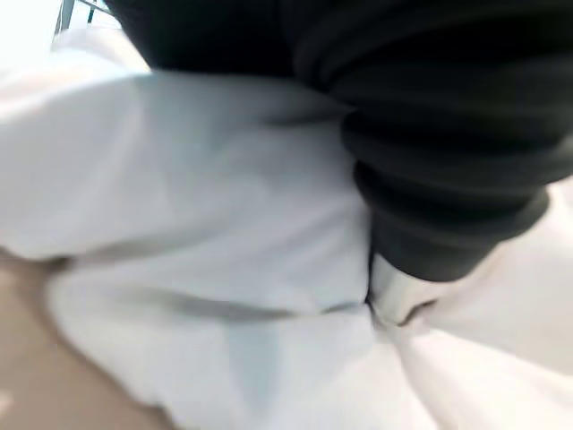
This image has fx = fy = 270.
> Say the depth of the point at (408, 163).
71 mm
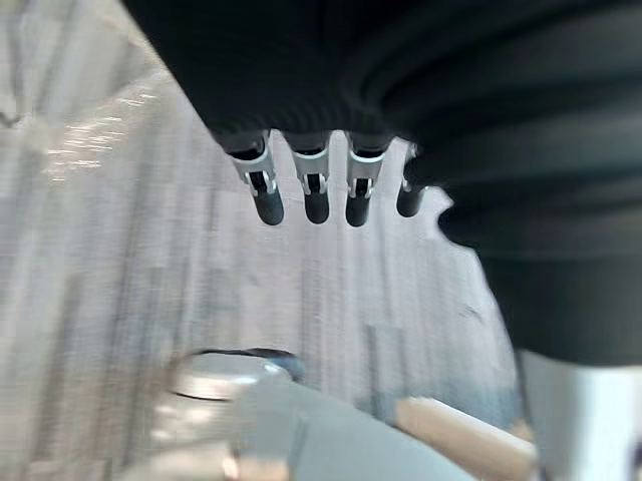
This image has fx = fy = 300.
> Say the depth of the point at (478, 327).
729 mm
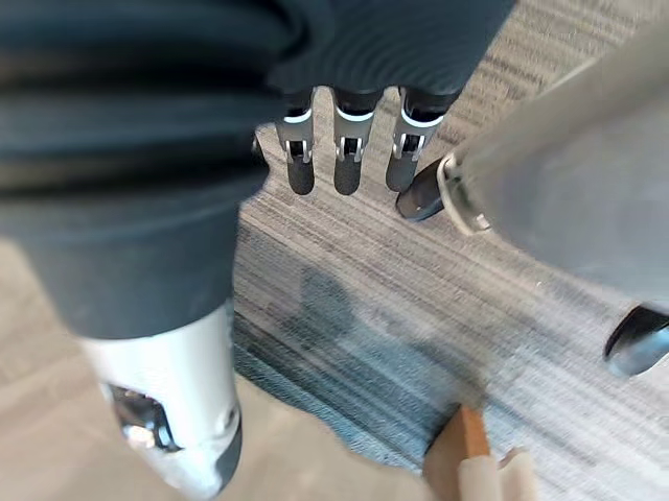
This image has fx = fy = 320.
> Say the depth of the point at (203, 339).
70 mm
